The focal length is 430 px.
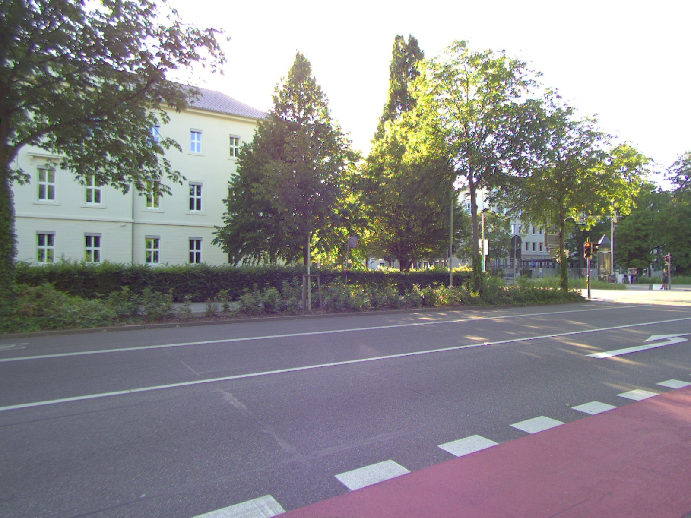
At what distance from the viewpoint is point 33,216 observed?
87.5ft

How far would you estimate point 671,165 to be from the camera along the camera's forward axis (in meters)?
55.0

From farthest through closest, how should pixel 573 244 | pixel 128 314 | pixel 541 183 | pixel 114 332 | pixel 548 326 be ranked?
pixel 573 244 > pixel 541 183 > pixel 128 314 > pixel 548 326 > pixel 114 332

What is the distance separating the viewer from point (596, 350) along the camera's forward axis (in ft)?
24.5

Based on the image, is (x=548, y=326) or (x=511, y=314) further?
(x=511, y=314)

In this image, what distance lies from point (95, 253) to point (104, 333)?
2228 cm

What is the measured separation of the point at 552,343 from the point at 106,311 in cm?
1072

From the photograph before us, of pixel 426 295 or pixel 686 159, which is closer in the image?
pixel 426 295

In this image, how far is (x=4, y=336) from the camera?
30.0 feet

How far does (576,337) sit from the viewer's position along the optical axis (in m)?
8.85

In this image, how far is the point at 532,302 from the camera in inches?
769

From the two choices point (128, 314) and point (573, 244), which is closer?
point (128, 314)

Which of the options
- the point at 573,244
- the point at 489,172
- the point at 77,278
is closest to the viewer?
the point at 77,278

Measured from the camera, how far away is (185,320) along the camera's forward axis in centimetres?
1163

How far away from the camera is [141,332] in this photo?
9.75 metres

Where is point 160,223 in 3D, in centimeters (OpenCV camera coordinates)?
(-1366, -251, 3107)

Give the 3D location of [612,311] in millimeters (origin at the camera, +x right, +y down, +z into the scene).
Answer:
(8934, 1675, 14476)

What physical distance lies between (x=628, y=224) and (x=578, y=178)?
136 ft

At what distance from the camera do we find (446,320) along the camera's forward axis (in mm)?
11893

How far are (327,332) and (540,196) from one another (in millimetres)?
17915

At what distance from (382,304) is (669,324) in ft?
28.2

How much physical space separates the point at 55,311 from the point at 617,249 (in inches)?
2457

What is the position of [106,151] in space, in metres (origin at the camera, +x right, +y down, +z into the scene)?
(-6.39, -2.76, 11.23)
